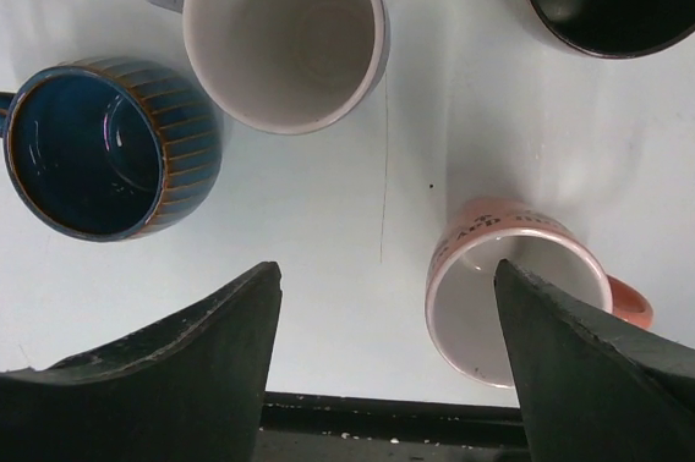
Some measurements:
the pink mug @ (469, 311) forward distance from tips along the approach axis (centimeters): 2.5
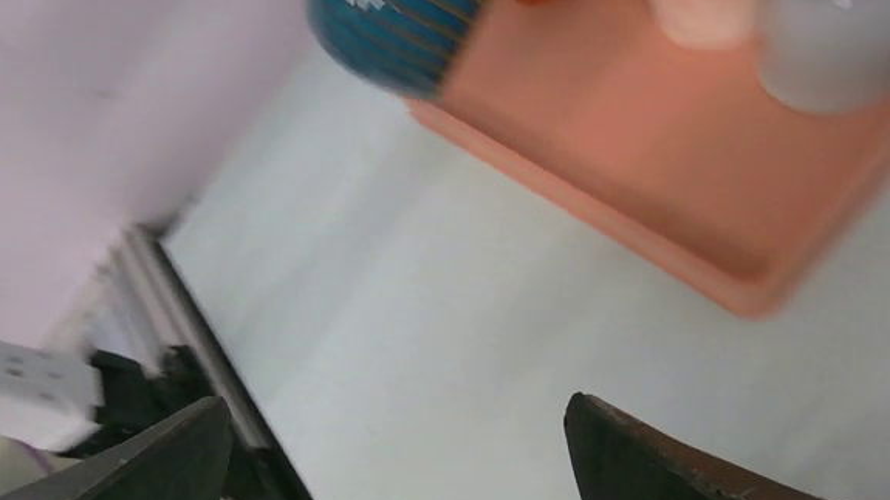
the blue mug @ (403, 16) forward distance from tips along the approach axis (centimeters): 15.3
